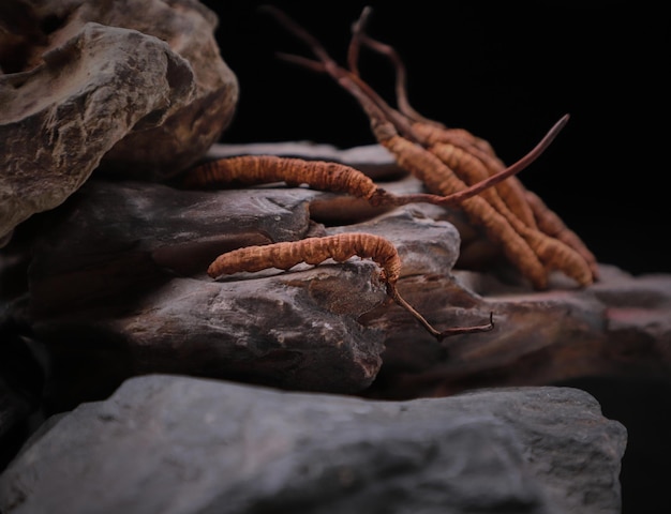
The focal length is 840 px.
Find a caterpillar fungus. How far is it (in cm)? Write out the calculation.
Position in the image: (338, 254)
Endpoints: (222, 254), (492, 314)
Size in the image = √((492 - 222)² + (314 - 254)²) = 277 px
Actual size ≈ 6.0 cm
Distance from the camera = focal length × actual size / size in the image = 840 × 6.0 / 277 = 18.2 cm
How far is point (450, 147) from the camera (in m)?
0.235
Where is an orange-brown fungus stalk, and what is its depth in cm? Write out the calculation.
Position in the image: (330, 177)
Endpoints: (189, 174), (520, 170)
Size in the image = √((520 - 189)² + (174 - 170)²) = 331 px
Actual size ≈ 8.3 cm
Distance from the camera = focal length × actual size / size in the image = 840 × 8.3 / 331 = 21.1 cm
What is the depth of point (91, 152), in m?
0.172
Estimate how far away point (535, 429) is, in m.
0.164
